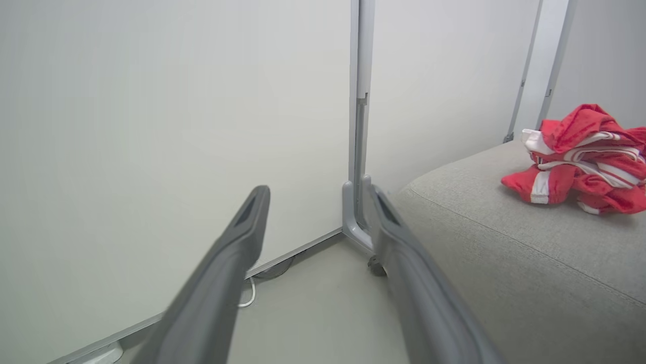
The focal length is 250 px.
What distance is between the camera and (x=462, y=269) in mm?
415

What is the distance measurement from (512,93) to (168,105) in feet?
5.090

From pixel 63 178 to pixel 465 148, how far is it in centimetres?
137.0

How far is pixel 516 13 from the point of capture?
1.044 metres

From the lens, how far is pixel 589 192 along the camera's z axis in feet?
1.126

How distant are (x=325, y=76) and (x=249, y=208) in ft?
1.933

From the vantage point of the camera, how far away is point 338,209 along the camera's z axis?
807 millimetres

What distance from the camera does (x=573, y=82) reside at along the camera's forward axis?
1.085m

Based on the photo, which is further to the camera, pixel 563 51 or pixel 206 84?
pixel 563 51

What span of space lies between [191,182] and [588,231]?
0.685 meters

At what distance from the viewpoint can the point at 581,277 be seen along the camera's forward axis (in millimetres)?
297

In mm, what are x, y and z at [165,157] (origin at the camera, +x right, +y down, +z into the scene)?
(-306, -32, 475)

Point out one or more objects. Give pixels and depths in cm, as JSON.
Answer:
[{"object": "seat", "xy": [504, 243], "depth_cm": 37.0}, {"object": "clothing", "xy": [581, 161], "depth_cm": 36.4}]

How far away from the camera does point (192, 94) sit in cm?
46.7

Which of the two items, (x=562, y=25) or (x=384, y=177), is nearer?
(x=384, y=177)

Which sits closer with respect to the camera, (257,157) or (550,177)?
(550,177)

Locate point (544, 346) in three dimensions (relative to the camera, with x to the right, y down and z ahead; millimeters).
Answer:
(307, 239, 322)

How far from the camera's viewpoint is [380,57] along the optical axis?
0.700 m
